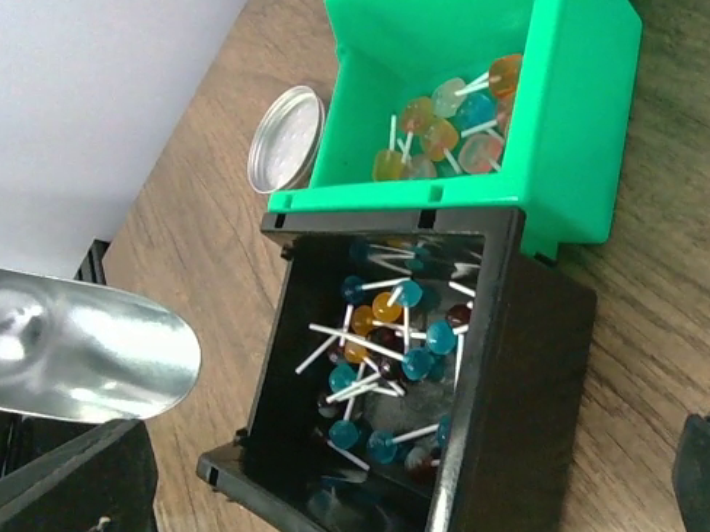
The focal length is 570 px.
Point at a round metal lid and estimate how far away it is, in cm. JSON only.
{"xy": [285, 141], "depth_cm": 43.6}
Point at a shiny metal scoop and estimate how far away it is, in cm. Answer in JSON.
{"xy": [34, 345], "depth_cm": 24.6}
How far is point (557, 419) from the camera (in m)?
0.205
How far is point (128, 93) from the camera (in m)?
0.633
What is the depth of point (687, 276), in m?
0.206
